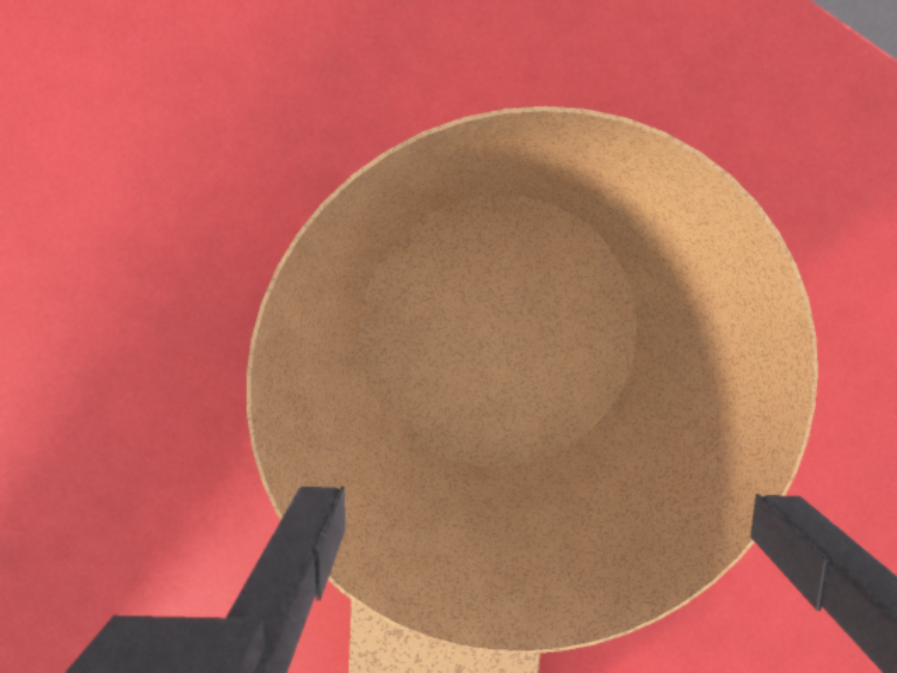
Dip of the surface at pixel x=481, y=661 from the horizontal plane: 0°
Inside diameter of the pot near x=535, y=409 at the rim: 15.0 cm
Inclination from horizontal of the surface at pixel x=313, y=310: 76°
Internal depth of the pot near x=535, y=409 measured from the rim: 8.4 cm
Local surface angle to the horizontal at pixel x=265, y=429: 88°
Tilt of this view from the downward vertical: 13°
